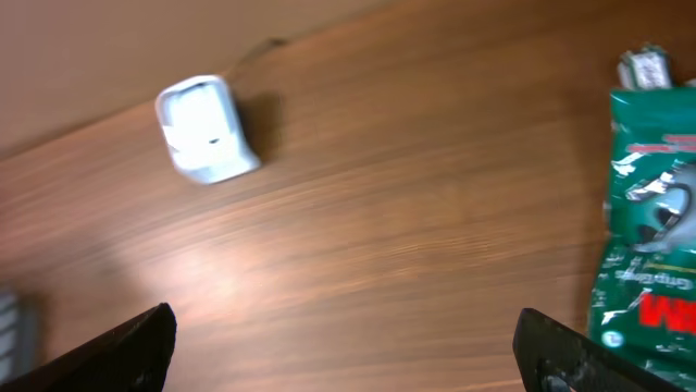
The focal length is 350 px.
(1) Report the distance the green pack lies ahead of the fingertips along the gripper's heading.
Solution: approx. 19 cm
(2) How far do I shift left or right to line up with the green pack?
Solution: right: 28 cm
